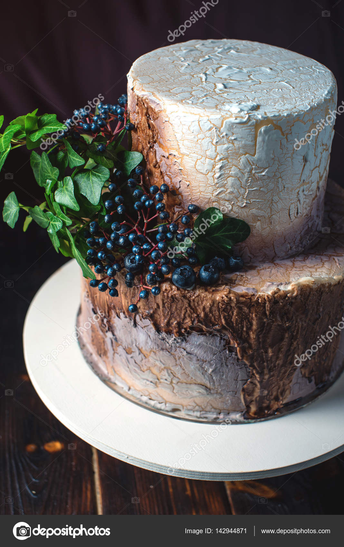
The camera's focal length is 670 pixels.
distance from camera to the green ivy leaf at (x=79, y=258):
52.7 cm
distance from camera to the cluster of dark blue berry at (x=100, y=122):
53.6 cm
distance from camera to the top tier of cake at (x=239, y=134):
49.7 cm
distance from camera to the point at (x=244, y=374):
56.1 cm
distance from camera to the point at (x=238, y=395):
57.6 cm
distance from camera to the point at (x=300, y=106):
50.6 cm
